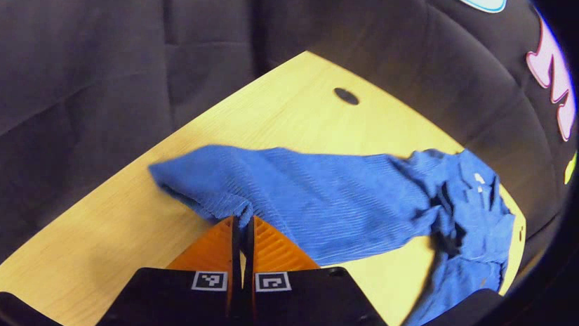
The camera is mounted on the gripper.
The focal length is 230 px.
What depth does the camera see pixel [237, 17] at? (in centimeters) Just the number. 46.4
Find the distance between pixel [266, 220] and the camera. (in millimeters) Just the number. 177
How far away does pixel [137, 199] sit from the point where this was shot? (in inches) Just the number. 6.8
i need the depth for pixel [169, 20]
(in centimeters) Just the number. 37.6
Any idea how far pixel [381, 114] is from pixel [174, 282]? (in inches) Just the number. 17.8
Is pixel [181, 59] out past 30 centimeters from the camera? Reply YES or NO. YES
